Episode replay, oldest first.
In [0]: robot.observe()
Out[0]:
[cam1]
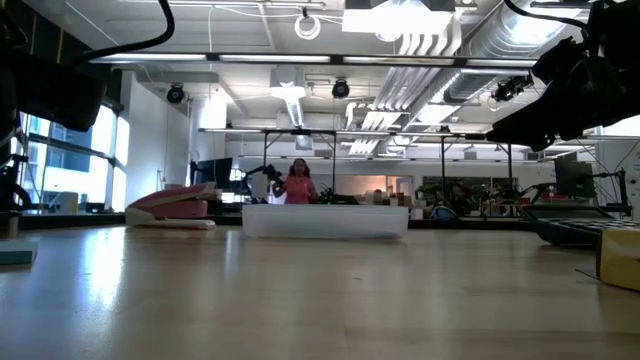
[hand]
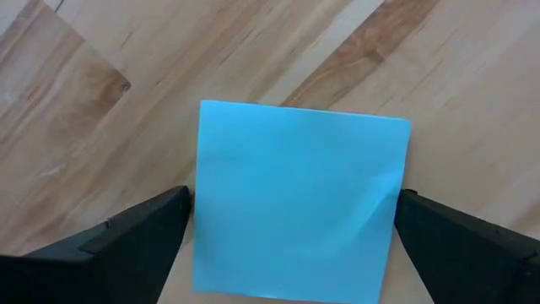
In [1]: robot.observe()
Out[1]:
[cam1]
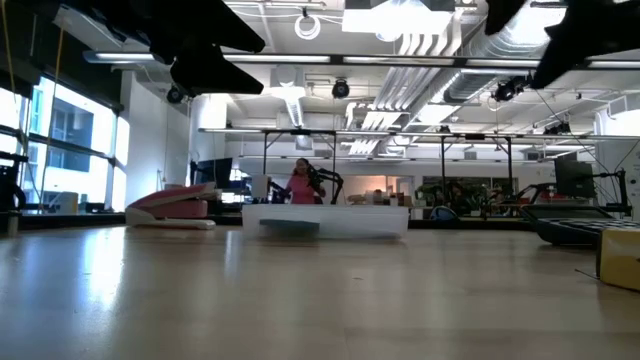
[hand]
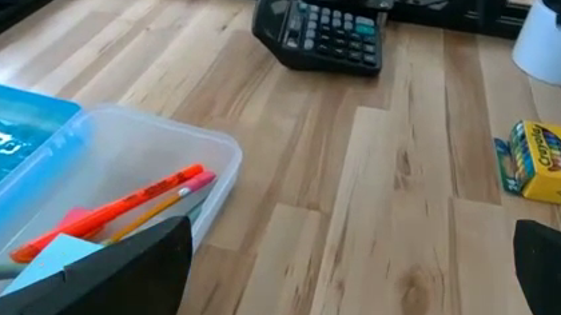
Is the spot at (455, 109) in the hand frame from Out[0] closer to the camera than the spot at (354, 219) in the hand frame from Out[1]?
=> yes
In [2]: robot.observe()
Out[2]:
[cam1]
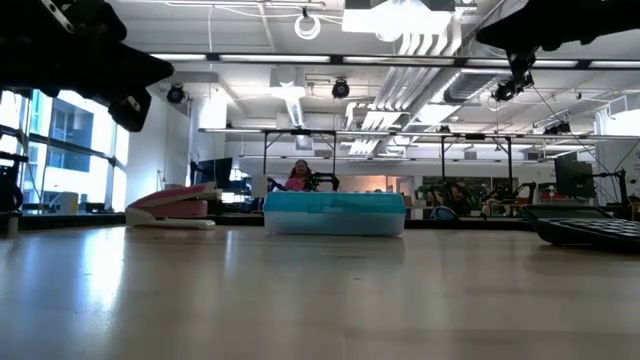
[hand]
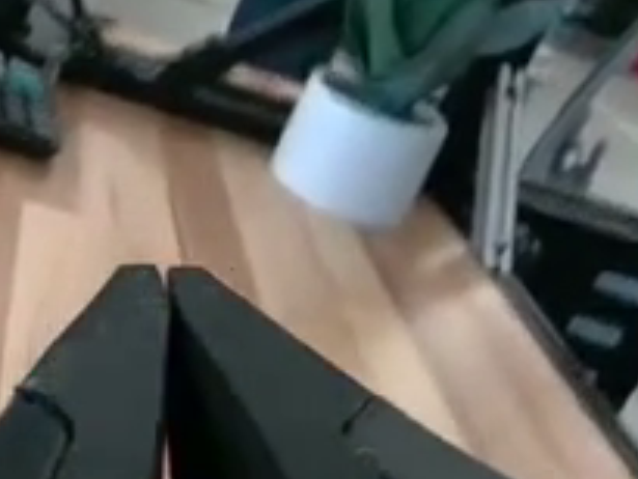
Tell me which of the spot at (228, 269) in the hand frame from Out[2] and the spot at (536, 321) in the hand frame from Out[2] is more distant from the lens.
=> the spot at (536, 321) in the hand frame from Out[2]
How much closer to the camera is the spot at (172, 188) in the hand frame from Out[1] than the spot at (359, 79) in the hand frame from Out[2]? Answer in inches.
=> 13.7 inches
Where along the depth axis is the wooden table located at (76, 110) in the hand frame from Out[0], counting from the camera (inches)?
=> 4.2 inches
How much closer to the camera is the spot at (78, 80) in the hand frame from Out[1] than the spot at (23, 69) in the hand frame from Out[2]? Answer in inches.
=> 7.6 inches
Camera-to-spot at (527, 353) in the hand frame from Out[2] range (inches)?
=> 24.6 inches
